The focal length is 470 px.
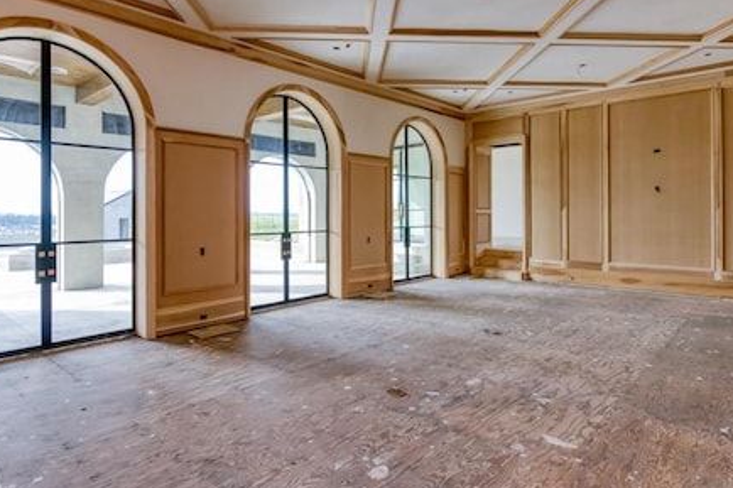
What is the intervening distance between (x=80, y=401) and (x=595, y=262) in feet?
26.0

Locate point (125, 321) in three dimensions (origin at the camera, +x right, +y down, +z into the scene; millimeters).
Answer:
(-2758, 872, 5549)

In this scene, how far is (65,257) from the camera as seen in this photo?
17.7 feet

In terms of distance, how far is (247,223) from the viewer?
6060 mm

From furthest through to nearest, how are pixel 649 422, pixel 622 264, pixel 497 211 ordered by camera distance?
pixel 497 211, pixel 622 264, pixel 649 422

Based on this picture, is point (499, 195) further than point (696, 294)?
Yes

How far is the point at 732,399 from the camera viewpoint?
3.41 meters

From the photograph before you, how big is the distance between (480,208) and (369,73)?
4.37 metres

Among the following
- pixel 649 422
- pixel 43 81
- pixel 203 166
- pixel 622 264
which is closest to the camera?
pixel 649 422

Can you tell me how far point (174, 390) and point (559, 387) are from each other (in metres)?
2.99

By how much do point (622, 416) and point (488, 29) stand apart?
4364mm

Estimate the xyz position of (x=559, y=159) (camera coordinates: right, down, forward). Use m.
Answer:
(3.70, -1.62, 8.65)

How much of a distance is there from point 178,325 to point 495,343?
11.6ft

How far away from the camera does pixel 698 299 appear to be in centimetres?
709

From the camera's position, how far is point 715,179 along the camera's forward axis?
7070 millimetres

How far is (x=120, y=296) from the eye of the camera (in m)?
6.49

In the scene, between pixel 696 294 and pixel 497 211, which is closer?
pixel 696 294

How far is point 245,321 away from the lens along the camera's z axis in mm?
5994

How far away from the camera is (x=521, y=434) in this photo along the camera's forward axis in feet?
9.62

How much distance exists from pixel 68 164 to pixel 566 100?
26.0 ft

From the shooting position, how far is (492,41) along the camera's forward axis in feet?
18.4

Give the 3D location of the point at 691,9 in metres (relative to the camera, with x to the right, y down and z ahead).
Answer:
(3.51, -2.54, 4.73)

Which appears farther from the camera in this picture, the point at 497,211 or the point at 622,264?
the point at 497,211
